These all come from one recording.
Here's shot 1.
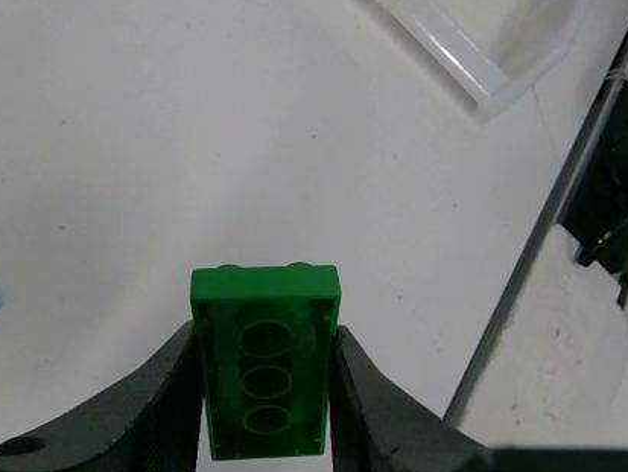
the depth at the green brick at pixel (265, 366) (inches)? 5.2 inches
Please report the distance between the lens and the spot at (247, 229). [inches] 15.3 inches
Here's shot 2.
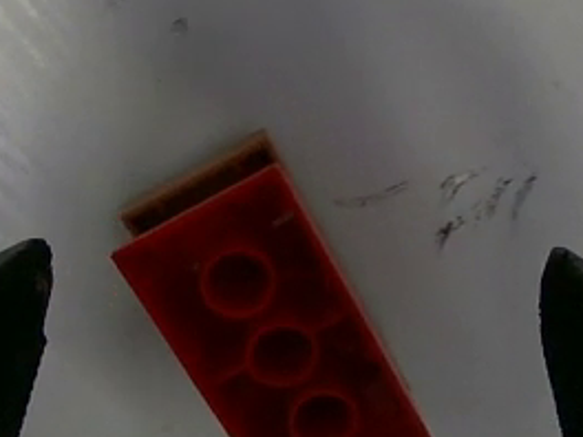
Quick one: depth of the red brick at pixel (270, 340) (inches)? 6.2 inches
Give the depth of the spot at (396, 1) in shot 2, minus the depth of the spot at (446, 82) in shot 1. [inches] -13.1 inches
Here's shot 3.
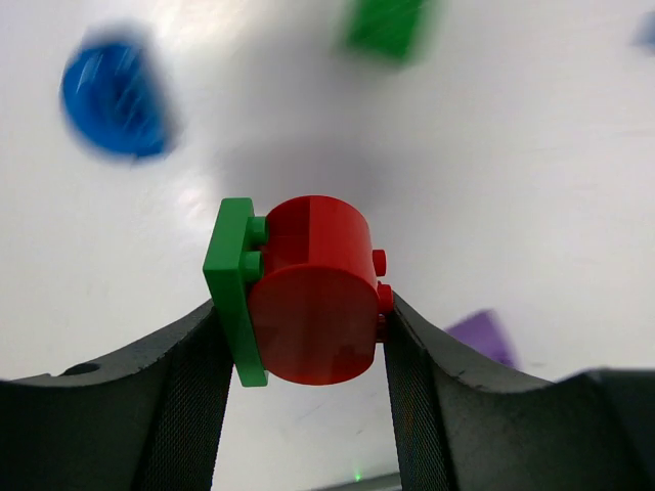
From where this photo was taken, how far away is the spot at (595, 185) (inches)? 8.7 inches
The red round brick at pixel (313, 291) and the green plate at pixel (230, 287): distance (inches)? 0.9 inches
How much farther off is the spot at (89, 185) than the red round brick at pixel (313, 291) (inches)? 2.9 inches
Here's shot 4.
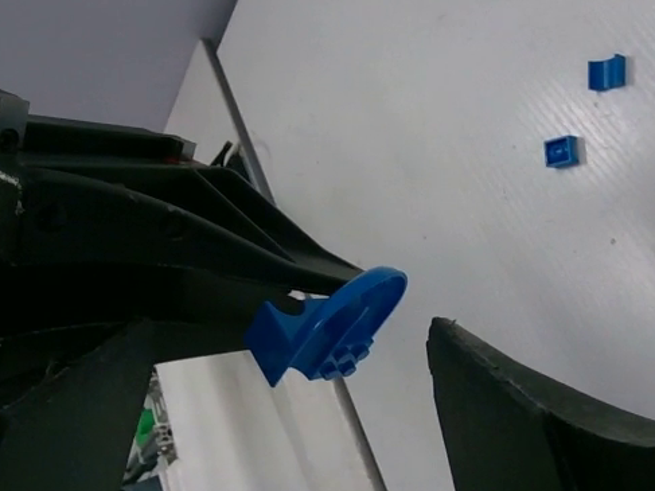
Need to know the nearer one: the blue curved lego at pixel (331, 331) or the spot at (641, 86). the blue curved lego at pixel (331, 331)
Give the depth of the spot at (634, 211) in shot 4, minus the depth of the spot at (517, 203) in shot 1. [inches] -8.6 inches
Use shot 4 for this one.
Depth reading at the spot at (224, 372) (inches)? 28.9 inches
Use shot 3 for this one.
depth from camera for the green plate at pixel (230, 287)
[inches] 4.3 inches
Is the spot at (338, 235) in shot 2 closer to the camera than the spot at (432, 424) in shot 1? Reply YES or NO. NO
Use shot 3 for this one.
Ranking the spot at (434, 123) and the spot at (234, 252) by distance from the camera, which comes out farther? the spot at (434, 123)
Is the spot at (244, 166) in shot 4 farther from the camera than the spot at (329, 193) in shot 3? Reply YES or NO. YES
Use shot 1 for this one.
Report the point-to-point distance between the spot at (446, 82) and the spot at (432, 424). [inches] 17.8 inches
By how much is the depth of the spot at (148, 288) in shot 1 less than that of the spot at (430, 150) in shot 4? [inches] 2.3 inches
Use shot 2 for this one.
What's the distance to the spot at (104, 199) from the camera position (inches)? 6.9 inches
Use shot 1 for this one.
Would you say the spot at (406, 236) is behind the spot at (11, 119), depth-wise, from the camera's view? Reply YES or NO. YES
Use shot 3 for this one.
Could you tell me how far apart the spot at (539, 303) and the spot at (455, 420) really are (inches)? 8.8 inches
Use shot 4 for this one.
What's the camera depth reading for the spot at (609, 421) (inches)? 3.0 inches
